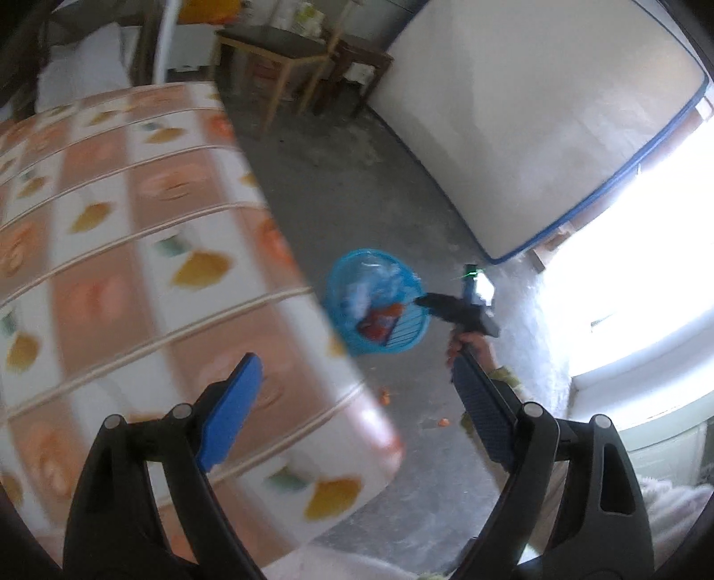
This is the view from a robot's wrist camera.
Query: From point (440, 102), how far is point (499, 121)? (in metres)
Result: Around 0.357m
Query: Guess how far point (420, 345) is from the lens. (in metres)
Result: Around 0.876m
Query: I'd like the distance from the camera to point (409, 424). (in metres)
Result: Around 0.729m
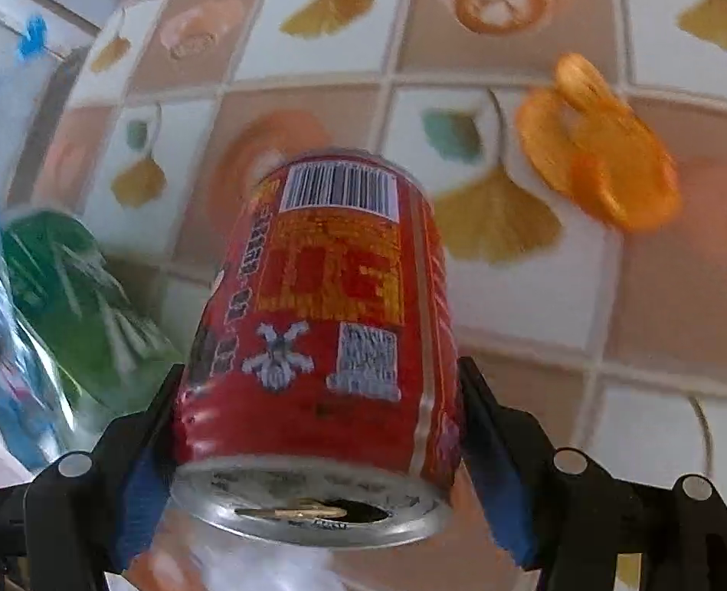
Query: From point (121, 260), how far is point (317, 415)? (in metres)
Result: Around 0.207m
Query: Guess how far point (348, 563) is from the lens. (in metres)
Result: Around 0.155m
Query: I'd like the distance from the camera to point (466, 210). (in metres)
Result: Around 0.163m
